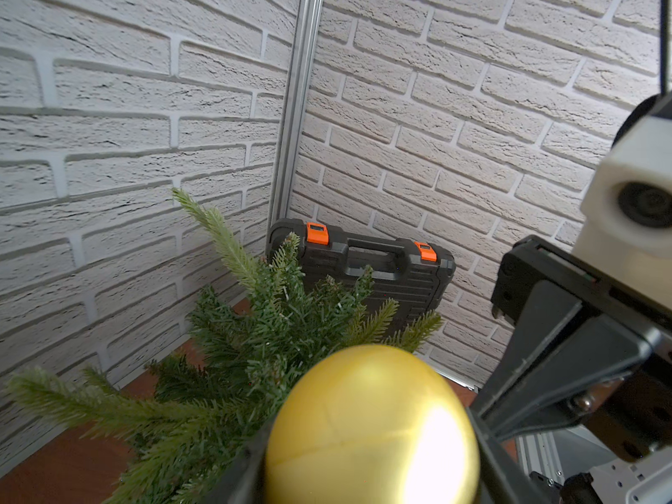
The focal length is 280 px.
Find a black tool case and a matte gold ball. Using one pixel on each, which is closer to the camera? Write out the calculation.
Black tool case: at (413, 266), depth ≈ 56.7 cm
Matte gold ball: at (374, 438), depth ≈ 6.9 cm
Compare the depths: 6.9 < 56.7
Answer: matte gold ball
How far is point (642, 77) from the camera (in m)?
0.469
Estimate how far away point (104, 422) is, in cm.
17.0
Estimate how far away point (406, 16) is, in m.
0.542
